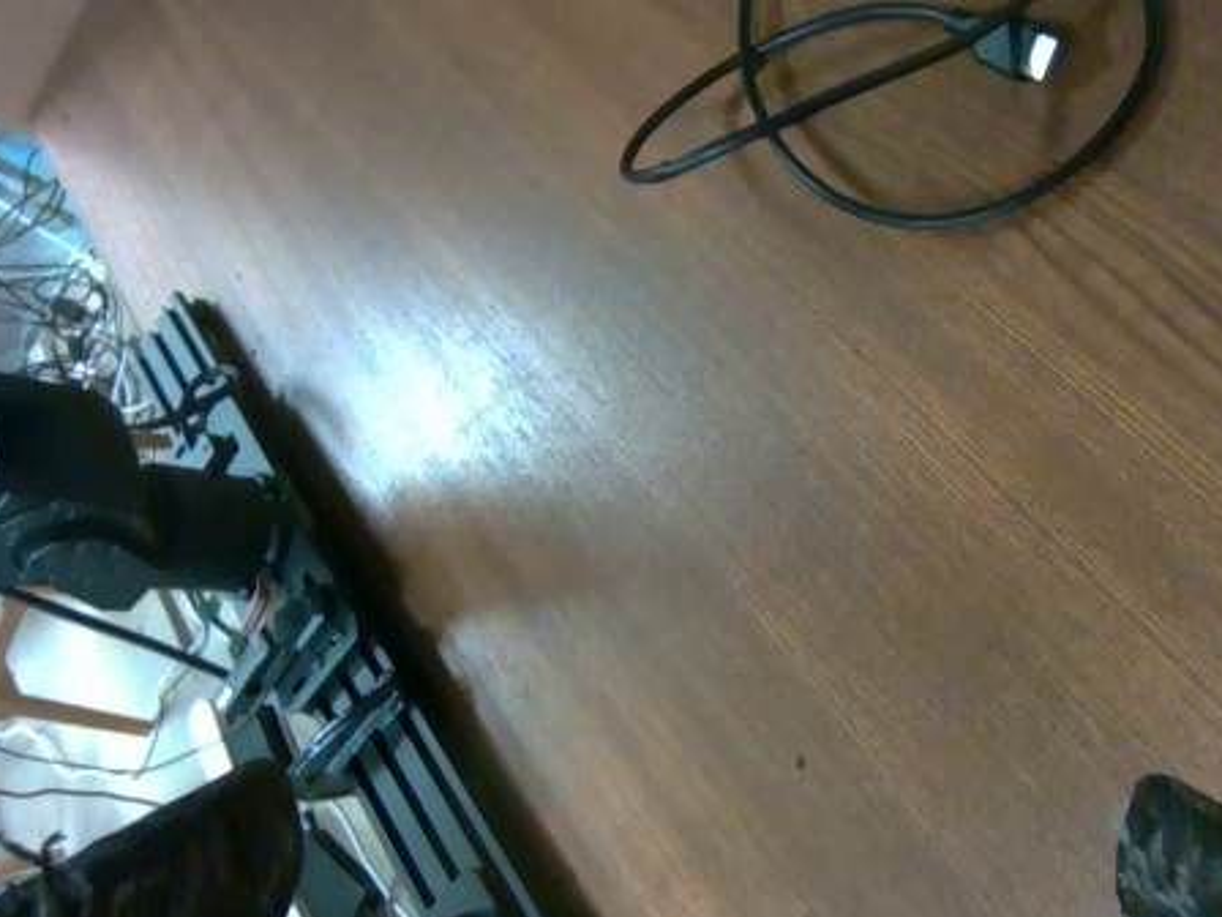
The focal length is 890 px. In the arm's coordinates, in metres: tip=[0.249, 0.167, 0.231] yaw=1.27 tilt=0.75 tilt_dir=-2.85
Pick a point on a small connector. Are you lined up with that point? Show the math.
Small connector: pixel (1018, 50)
Going straight down, the gripper lands at: (1042, 699)
Offset right in the image ≈ 0.006 m (measured in the arm's xy plane; from this camera angle, the point appears left of the landing spot)
Offset up in the image ≈ 0.242 m
Image right, in the arm's axes = (cos(yaw), sin(yaw)) = (cos(1.27), sin(1.27)) = (0.296, 0.955)
Image up, in the arm's axes = (-sin(yaw), cos(yaw)) = (-0.955, 0.296)
Move = offset right * image right + offset up * image up = 0.006 * (0.296, 0.955) + 0.242 * (-0.955, 0.296) = (-0.229, 0.077) m
Target = tip + move = (0.249, 0.167) + (-0.229, 0.077) = (0.020, 0.244) m
Distance to move = sqrt((-0.229)^2 + 0.077^2) = 0.242 m
Lined up (within 0.02 m)? 0.242 >= 0.02, so no
